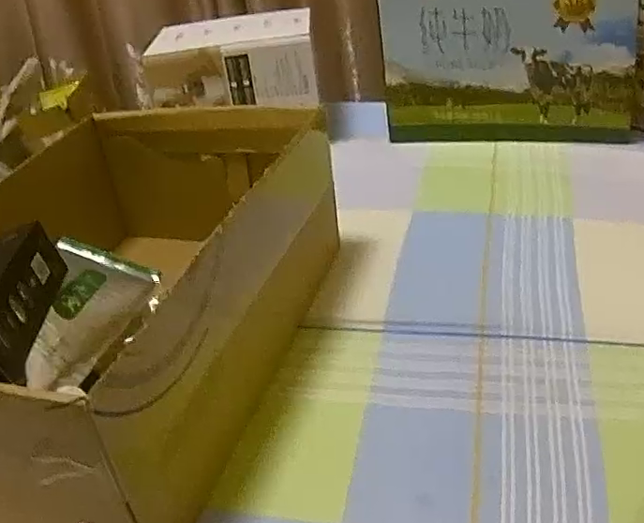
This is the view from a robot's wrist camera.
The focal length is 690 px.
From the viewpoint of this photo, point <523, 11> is 67.5 cm away.
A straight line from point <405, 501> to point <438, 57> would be 49.8 cm long.
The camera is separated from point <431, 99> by 73.8 cm.
